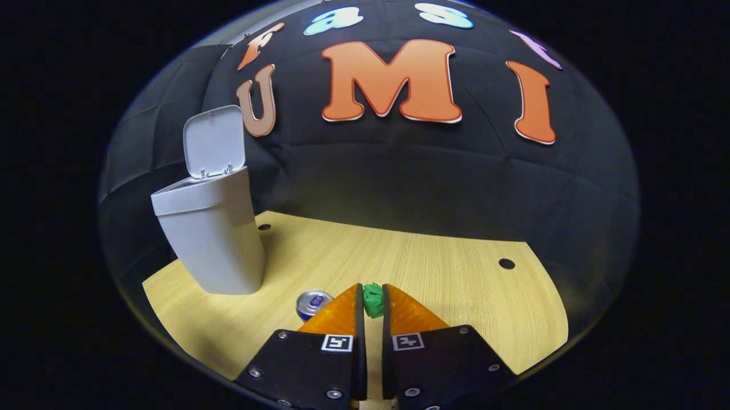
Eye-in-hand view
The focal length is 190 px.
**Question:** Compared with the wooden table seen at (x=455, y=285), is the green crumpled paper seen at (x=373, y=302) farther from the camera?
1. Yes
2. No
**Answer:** 2.

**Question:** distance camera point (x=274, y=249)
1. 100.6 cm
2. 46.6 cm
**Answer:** 2.

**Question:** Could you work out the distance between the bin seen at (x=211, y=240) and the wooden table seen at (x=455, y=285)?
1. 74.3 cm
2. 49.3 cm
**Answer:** 2.

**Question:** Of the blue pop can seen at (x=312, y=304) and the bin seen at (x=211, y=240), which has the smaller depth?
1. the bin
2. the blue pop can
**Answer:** 2.

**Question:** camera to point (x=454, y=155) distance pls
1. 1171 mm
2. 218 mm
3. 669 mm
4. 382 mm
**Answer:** 4.

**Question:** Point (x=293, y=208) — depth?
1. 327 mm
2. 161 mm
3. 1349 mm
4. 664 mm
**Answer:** 4.

